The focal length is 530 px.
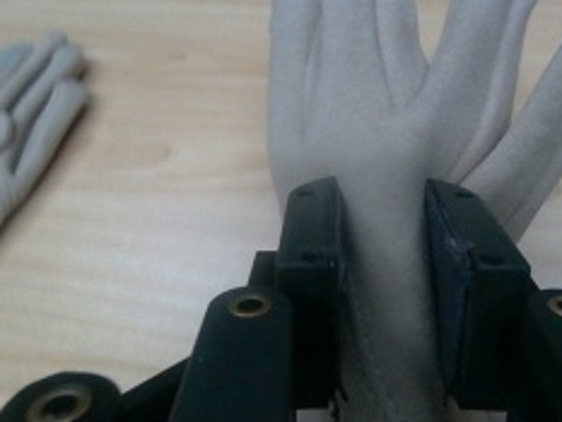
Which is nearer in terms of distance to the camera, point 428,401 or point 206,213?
point 428,401

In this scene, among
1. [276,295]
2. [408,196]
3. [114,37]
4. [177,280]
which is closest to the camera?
[276,295]

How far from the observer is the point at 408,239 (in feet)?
0.323

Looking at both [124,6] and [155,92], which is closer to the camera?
[155,92]

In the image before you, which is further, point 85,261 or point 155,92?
point 155,92

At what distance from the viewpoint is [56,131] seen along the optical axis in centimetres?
25.1

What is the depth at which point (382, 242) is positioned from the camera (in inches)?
3.91

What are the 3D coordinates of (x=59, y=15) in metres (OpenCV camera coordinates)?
(-0.133, -0.118, 0.325)

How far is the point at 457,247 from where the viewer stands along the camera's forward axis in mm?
79

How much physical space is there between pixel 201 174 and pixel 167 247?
37 millimetres

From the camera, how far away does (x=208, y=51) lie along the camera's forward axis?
0.915 ft

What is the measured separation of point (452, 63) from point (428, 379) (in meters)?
0.077

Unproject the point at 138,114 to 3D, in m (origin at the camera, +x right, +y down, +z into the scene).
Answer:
(-0.069, -0.047, 0.262)

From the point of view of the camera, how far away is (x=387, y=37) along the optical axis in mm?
147

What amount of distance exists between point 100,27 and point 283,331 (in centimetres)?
29.1

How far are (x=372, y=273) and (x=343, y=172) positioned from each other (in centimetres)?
2.7

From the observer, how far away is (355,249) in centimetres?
10.1

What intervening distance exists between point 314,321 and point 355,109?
0.066 meters

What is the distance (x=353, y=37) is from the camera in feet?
0.486

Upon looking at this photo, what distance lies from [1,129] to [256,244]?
12.5 cm

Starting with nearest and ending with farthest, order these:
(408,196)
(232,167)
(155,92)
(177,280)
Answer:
(408,196)
(177,280)
(232,167)
(155,92)

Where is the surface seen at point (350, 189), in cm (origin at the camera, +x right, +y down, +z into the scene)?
(1.5, -0.5, 11.1)

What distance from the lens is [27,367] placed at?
0.650 feet
